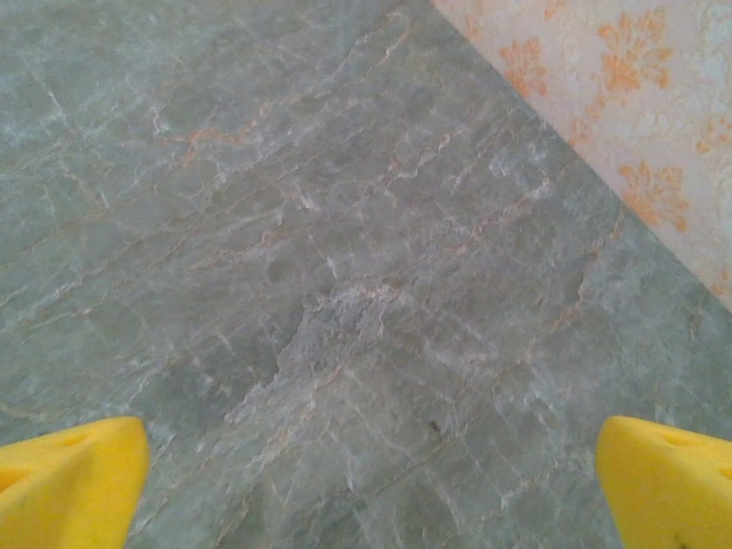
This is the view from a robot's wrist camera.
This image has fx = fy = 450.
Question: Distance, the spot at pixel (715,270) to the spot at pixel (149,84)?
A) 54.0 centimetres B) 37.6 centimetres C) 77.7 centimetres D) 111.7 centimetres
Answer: B

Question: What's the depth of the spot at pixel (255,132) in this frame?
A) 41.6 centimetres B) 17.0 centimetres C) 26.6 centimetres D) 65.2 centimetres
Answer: C

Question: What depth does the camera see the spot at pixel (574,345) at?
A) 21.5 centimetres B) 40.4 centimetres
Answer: A

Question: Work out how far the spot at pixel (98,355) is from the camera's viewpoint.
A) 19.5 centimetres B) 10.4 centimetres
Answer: A

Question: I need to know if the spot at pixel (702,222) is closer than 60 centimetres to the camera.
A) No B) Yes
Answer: B

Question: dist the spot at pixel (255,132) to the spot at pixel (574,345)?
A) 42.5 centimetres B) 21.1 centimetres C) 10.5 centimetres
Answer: B

